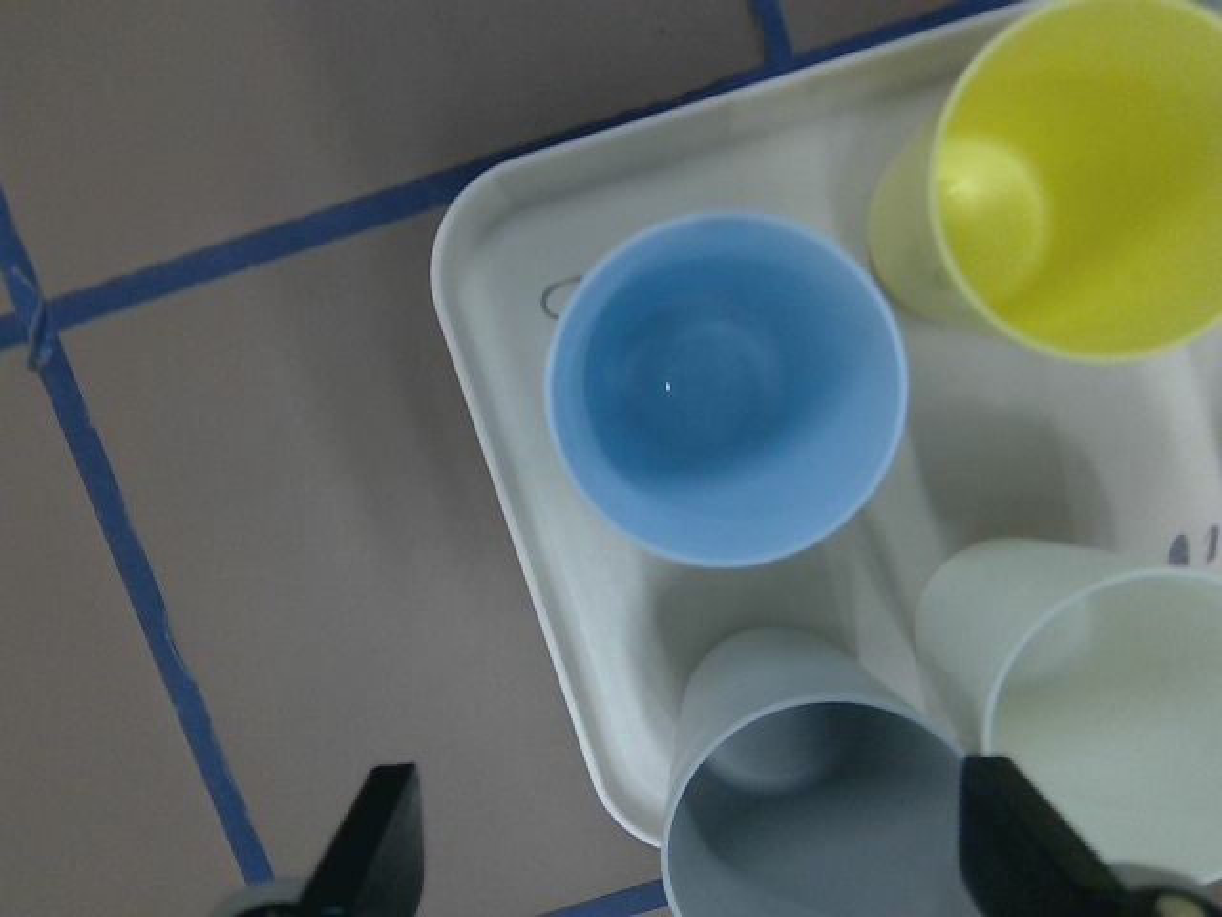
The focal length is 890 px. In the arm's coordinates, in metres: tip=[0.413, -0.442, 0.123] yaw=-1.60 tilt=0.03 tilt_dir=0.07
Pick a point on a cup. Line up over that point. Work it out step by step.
Cup: at (1045, 218)
Spot straight below the gripper: (660, 617)
Gap right in the picture ≈ 0.109 m
Gap up in the picture ≈ 0.114 m
Picture right, in the arm's axes = (cos(yaw), sin(yaw)) = (cos(-1.60), sin(-1.60)) = (-0.029, -1.000)
Picture up, in the arm's axes = (-sin(yaw), cos(yaw)) = (1.000, -0.029)
Move = gap right × picture right + gap up × picture up = 0.109 × (-0.029, -1.000) + 0.114 × (1.000, -0.029) = (0.111, -0.112) m
New position = tip + move = (0.413, -0.442) + (0.111, -0.112) = (0.524, -0.554) m
Distance to move = √(0.111² + (-0.112)²) = 0.158 m
Lined up before moving (within 0.02 m)? 0.158 ≥ 0.02, so no
